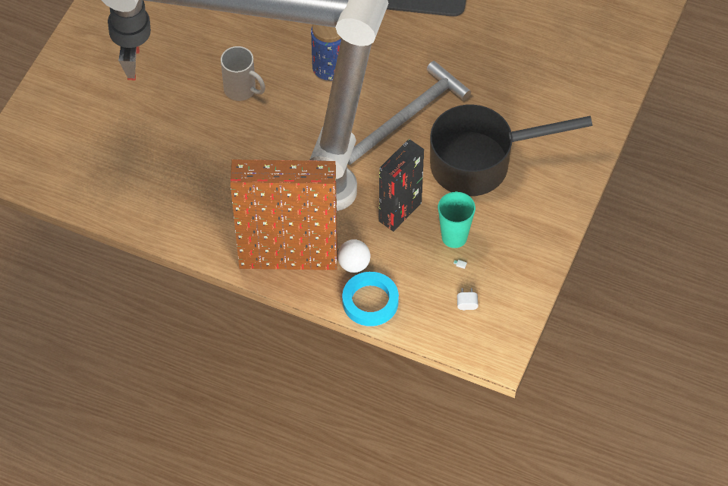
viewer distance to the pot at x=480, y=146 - 4.1 m
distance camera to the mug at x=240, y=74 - 4.1 m
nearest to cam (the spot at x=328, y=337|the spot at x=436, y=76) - the spot at x=436, y=76
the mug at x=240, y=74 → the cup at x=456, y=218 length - 0.6 m
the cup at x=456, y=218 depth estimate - 4.0 m
